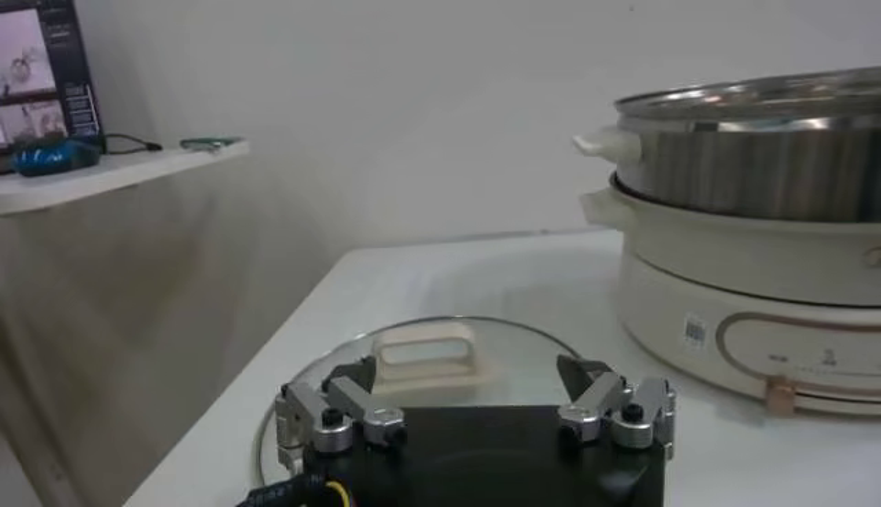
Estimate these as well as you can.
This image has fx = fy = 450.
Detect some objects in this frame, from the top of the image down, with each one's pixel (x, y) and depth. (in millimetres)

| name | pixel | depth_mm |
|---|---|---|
| computer monitor | [46, 86] | 682 |
| glass pot lid | [850, 91] | 437 |
| small green object | [214, 143] | 596 |
| stainless steel steamer pot | [807, 148] | 264 |
| white shelf | [18, 193] | 367 |
| white electric cooker | [748, 212] | 295 |
| glass pot lid | [430, 361] | 373 |

